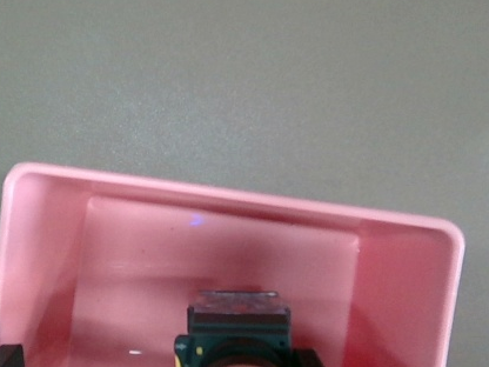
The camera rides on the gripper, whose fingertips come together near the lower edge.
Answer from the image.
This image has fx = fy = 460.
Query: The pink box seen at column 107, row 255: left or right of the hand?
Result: I'd say left.
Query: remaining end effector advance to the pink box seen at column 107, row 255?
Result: The pink box seen at column 107, row 255 is 2.0 in ahead.
